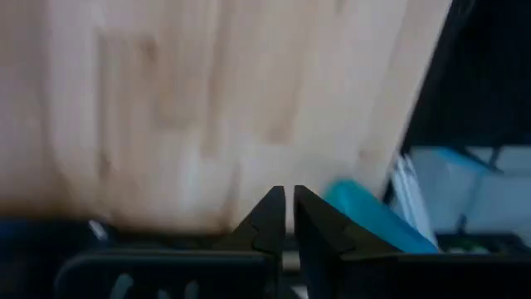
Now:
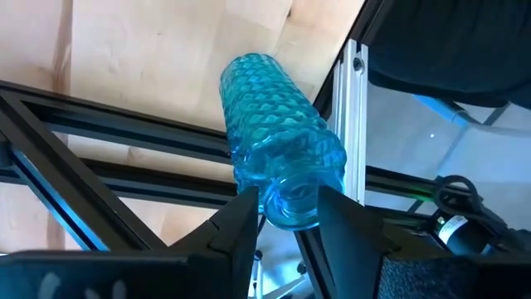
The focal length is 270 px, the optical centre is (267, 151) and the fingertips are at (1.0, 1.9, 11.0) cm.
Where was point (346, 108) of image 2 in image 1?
[408, 198]
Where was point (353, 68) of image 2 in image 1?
[405, 173]
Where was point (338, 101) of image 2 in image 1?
[400, 194]
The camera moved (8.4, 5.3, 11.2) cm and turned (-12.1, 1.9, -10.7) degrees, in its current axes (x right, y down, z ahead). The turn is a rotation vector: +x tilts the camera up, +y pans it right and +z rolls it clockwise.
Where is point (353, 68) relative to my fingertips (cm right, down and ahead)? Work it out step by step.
Match in image 1: (405, 173)
Lens distortion: small
With the camera's turn undone = (405, 173) rotated by (12.1, -1.9, 10.7) degrees = (392, 140)
Parallax in y = 140 - 68 = 72 px
Pixels from centre = 140 - 151 = -11 px
Depth = (focal length * move down - pixels from centre * move ahead) / parallax = (270 * 5.3 - (-11) * 11.2) / 72 = (1431 - (-123.2)) / 72 = 1554.2 / 72 = 21.6 cm
Right of the camera = (x - centre x) * depth / focal length = (353 - 267) * 21.6 / 270 = 6.9 cm
Down from the camera = (y - centre y) * depth / focal length = (68 - 151) * 21.6 / 270 = -6.6 cm
From the fingertips = (right, down, depth) - fingertips = (6.9, -6.6, 21.6) - (1.0, 1.9, 11.0) = (5.9, -8.5, 10.6) cm
Between the fingers? no
